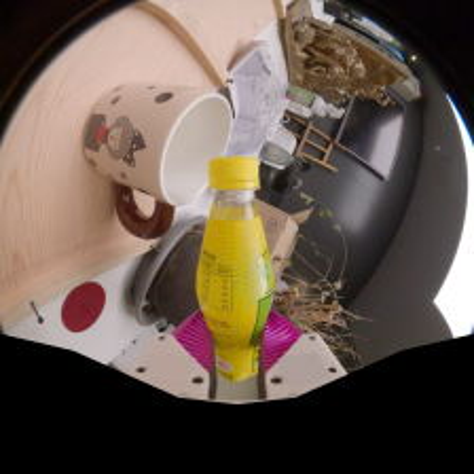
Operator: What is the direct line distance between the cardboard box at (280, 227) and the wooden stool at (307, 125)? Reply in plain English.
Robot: Approximately 197.1 centimetres.
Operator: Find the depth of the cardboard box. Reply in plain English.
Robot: Its depth is about 62.5 centimetres.
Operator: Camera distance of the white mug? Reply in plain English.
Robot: About 7.7 centimetres.
